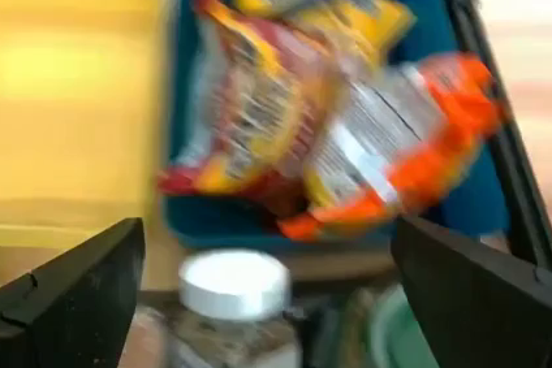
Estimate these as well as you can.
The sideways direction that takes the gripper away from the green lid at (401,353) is left.
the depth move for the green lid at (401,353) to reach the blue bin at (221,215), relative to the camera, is farther
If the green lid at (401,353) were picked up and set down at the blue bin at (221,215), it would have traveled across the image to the left.
